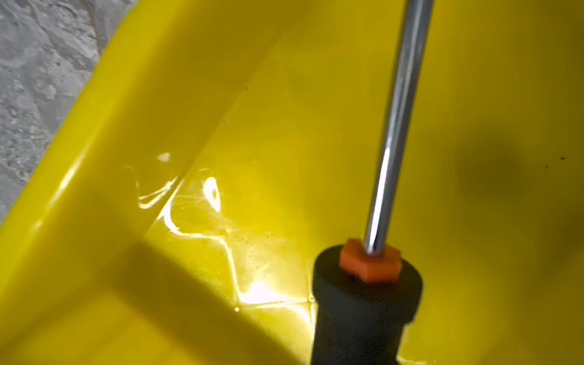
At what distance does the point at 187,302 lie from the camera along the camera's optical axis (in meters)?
0.173

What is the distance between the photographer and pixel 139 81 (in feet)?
0.309

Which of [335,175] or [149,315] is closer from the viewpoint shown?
[335,175]

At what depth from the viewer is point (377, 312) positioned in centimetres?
7.6

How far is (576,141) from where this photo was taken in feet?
0.445

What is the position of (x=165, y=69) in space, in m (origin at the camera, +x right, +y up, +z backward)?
(-0.033, 0.028, -0.100)

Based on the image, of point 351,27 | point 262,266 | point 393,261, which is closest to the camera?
point 393,261

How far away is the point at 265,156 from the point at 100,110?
0.073 meters

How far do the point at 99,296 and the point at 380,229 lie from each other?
0.473 ft

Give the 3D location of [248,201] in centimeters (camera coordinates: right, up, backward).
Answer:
(-1.9, -0.8, -16.2)

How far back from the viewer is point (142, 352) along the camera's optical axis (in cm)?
16.0

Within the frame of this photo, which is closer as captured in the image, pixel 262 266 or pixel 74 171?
pixel 74 171

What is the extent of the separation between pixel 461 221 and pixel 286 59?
104mm

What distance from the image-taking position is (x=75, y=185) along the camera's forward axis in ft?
0.332

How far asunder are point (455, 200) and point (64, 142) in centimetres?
14.3

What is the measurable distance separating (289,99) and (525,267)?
0.431ft

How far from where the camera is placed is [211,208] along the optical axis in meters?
0.165

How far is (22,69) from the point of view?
181 mm

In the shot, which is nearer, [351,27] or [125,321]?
[351,27]

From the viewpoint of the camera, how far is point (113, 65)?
9.2cm

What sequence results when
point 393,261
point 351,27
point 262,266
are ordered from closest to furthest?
point 393,261
point 351,27
point 262,266

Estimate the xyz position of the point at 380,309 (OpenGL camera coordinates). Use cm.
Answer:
(2.0, -2.7, -7.5)
